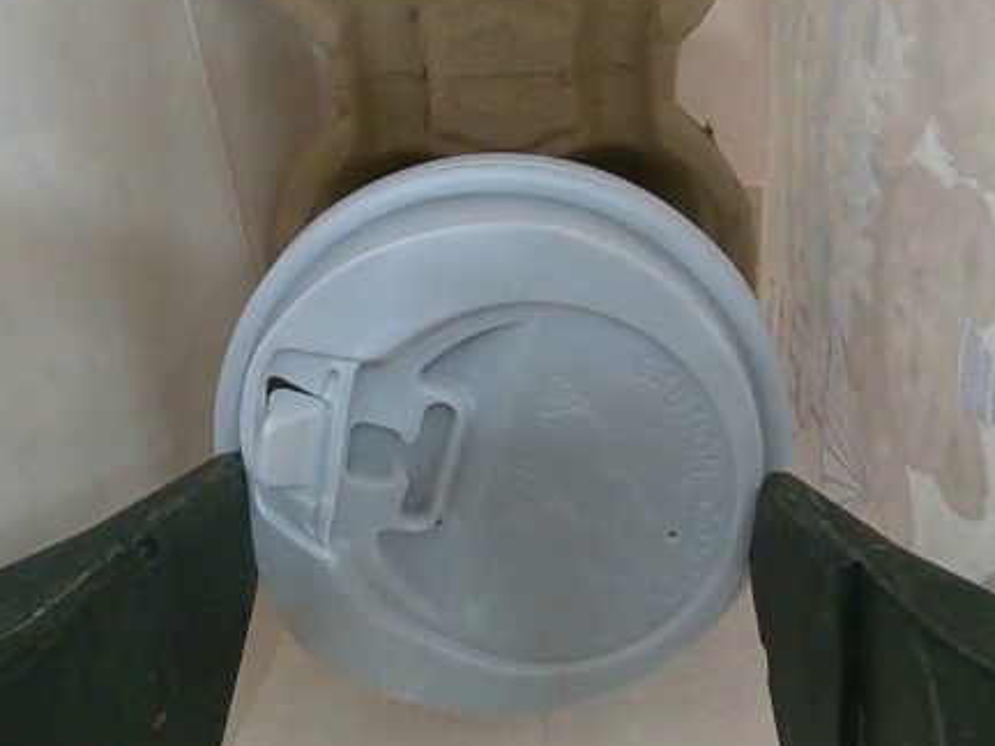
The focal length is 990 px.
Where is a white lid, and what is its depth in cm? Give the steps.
Position in the image: (500, 408)
Endpoints: (417, 170), (597, 692)
Apparent size = √((597 − 417)² + (692 − 170)²) = 552 px
True size ≈ 8.2 cm
Distance from the camera = focal length × true size / apparent size = 990 × 8.2 / 552 = 14.7 cm
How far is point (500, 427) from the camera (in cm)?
13.9
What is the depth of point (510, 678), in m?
0.148
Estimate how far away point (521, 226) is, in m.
0.131
